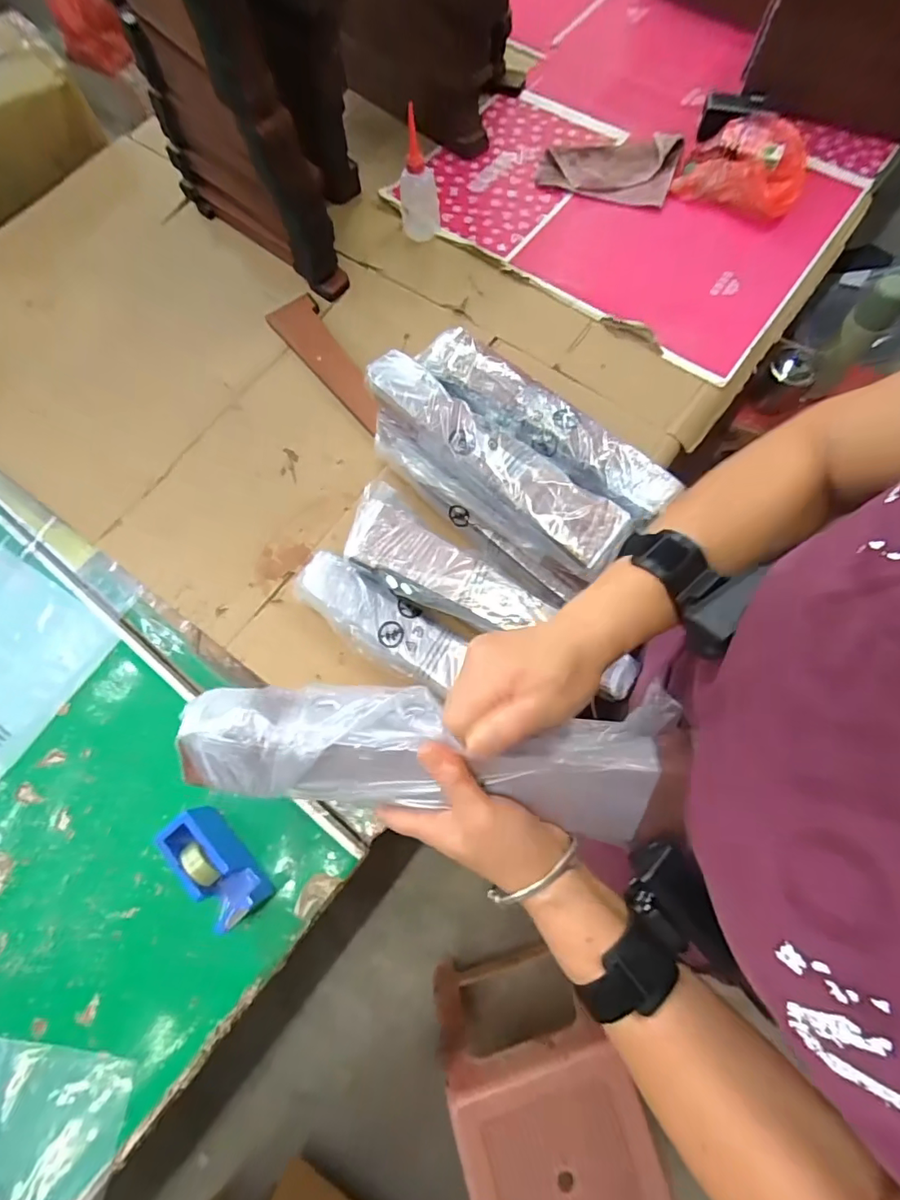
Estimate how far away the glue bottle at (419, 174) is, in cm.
80.0
